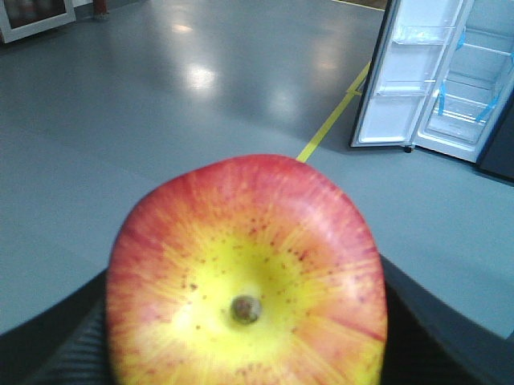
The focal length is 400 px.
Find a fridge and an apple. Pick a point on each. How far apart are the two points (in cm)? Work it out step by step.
Fridge: pixel (439, 84), depth ≈ 210.7 cm
Apple: pixel (245, 274), depth ≈ 9.0 cm
Difference across the image ≈ 111.1 cm
Depth difference = 210.7 − 9.0 = 201.7 cm
Distance = √(difference across the image² + depth difference²) = √(111.1² + 201.7²) = 230.3 cm
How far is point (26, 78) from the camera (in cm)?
272.2
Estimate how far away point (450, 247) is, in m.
1.756
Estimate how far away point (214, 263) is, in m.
0.089
